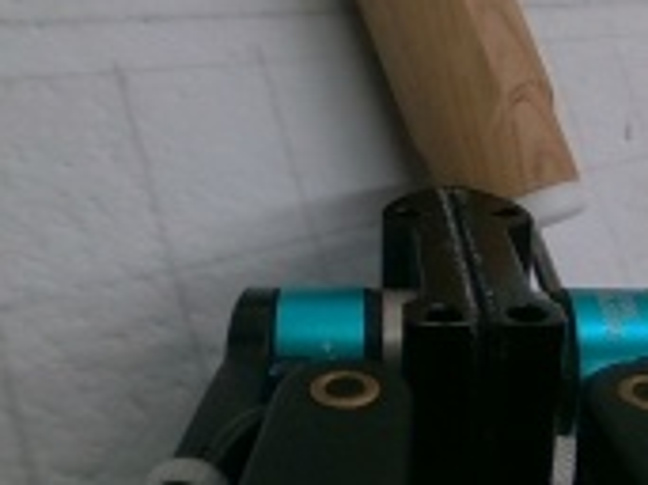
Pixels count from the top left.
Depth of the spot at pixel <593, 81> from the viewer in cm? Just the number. 14.9
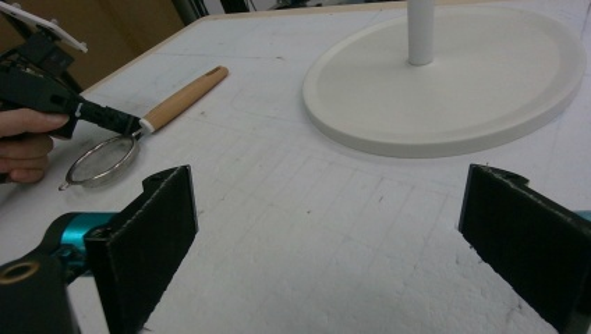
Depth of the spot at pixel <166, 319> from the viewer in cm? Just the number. 16.5
